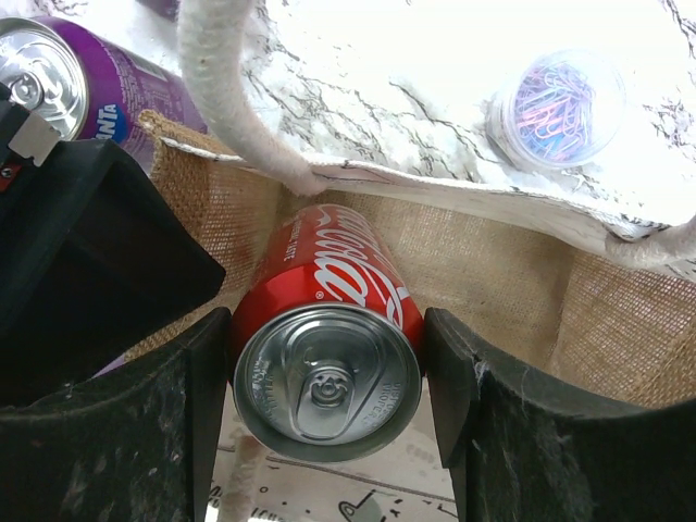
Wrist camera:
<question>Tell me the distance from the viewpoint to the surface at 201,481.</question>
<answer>4.2 in.</answer>
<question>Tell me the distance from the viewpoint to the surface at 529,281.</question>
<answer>11.1 in.</answer>
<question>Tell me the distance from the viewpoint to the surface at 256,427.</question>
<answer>5.0 in.</answer>
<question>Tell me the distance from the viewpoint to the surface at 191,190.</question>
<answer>6.5 in.</answer>
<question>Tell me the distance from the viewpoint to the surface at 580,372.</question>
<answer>9.4 in.</answer>
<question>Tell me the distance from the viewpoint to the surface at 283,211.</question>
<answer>11.1 in.</answer>
